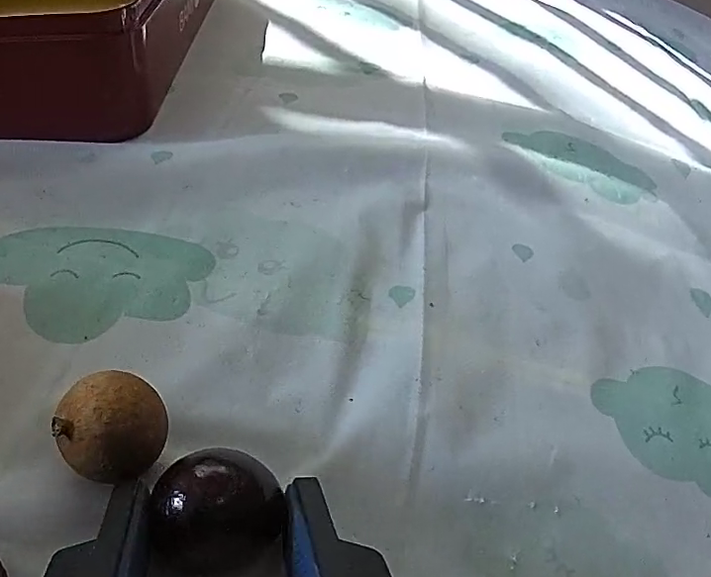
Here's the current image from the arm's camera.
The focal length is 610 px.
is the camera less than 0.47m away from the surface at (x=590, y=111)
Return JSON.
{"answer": true}
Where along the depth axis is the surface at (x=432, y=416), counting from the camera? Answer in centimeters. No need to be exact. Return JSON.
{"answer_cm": 15}
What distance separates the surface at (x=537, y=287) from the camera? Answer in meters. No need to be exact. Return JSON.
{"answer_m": 0.19}
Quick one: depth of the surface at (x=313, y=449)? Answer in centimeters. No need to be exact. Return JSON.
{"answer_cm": 14}
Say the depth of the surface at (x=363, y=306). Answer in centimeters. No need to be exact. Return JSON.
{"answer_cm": 17}
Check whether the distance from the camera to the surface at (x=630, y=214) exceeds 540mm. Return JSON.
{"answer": false}
